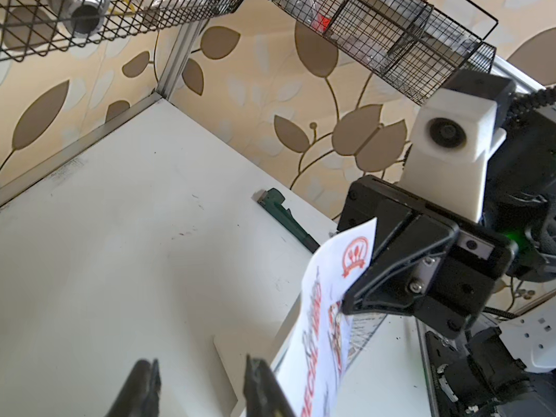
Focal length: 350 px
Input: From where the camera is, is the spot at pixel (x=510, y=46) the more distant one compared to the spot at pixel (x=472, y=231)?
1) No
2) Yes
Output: 2) Yes
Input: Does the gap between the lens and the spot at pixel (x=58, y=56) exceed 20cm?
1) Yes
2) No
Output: 1) Yes
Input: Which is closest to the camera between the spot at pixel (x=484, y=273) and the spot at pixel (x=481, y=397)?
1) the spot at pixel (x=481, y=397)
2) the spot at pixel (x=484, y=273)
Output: 2) the spot at pixel (x=484, y=273)
